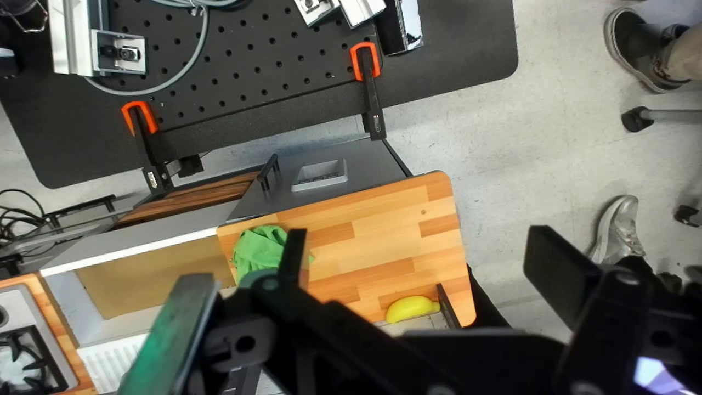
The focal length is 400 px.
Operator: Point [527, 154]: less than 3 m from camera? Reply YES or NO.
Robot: YES
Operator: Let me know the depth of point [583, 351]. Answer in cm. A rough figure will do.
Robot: 8 cm
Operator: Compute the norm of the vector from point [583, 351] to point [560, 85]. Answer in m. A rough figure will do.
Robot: 1.27 m
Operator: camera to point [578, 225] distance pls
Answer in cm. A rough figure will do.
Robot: 130 cm
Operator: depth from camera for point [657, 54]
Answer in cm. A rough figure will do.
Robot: 108 cm
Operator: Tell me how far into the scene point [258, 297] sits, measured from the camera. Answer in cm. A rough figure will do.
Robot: 11 cm
